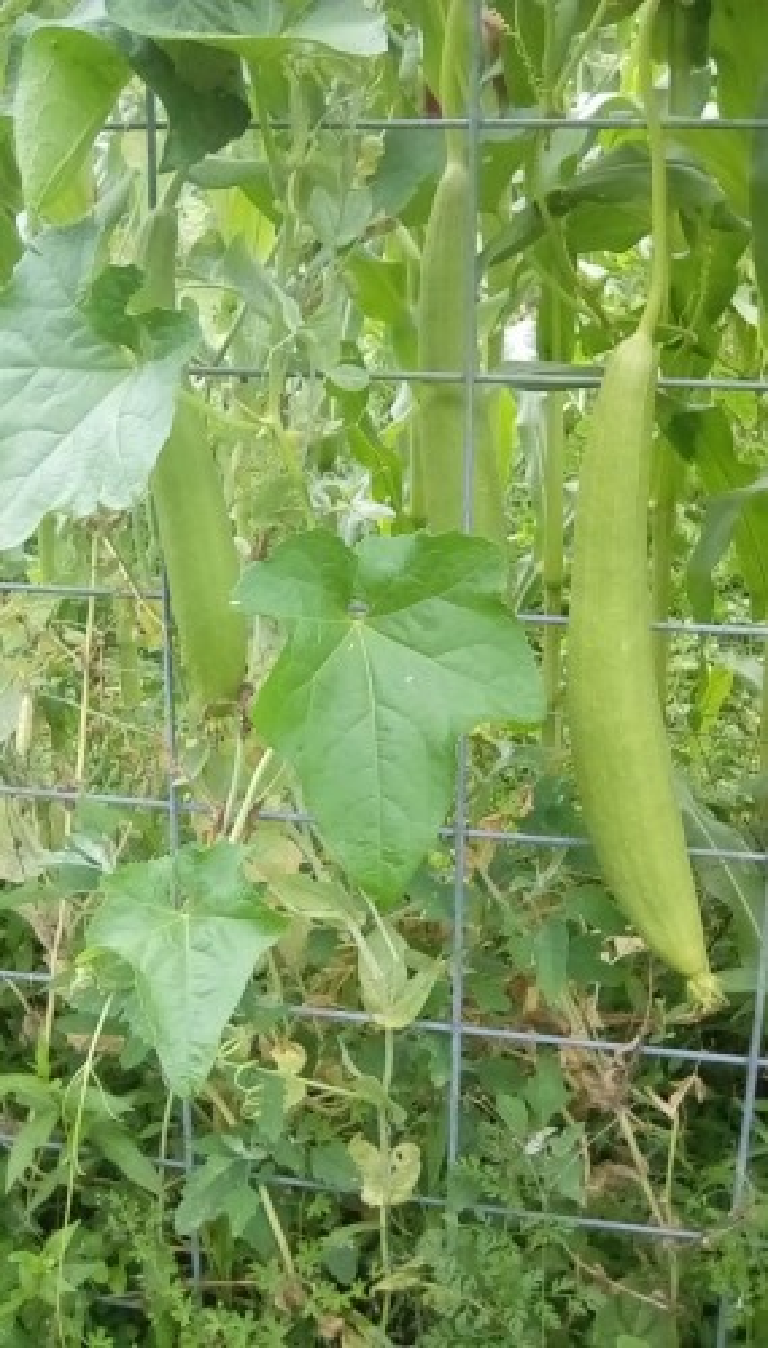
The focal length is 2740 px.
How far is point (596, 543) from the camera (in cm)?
170.4
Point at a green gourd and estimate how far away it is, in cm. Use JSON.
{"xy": [629, 678], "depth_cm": 170.6}
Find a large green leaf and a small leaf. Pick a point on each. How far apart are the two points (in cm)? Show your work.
Large green leaf: at (386, 683), depth ≈ 165.9 cm
Small leaf: at (187, 950), depth ≈ 169.4 cm
Offset across the image ≈ 20.6 cm
Depth offset = 169.4 - 165.9 = 3.5 cm
Total distance = √(offset across the image² + depth offset²) = √(20.6² + 3.5²) = 20.9 cm
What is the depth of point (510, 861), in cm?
195.8
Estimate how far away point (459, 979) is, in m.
1.907
